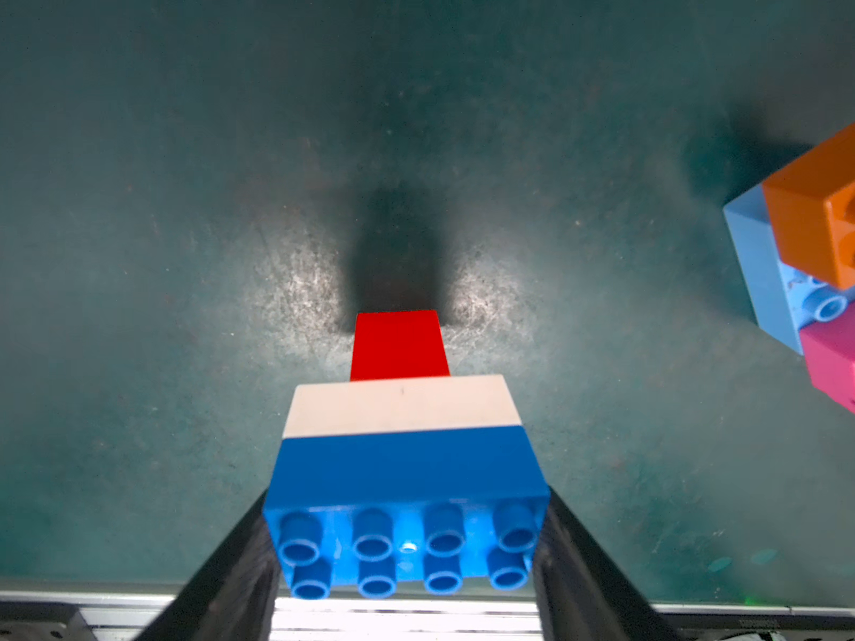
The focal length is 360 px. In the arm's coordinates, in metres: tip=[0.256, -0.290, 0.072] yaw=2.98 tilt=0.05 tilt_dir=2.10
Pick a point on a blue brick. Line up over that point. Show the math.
Blue brick: at (448, 484)
Going straight down, the gripper lands at: (404, 516)
Offset right in the picture ≈ 0.009 m
Offset up in the picture ≈ 0.023 m
Picture right, in the arm's axes = (cos(yaw), sin(yaw)) = (cos(2.98), sin(2.98)) = (-0.987, 0.161)
Picture up, in the arm's axes = (-sin(yaw), cos(yaw)) = (-0.161, -0.987)
Move = offset right · picture right + offset up · picture up = 0.009 · (-0.987, 0.161) + 0.023 · (-0.161, -0.987) = (-0.013, -0.021) m
Target = tip + move = (0.256, -0.290) + (-0.013, -0.021) = (0.243, -0.311) m
Length of the move = √((-0.013)² + (-0.021)²) = 0.025 m
Lined up before the move (within 0.02 m)? 0.025 ≥ 0.02, so no
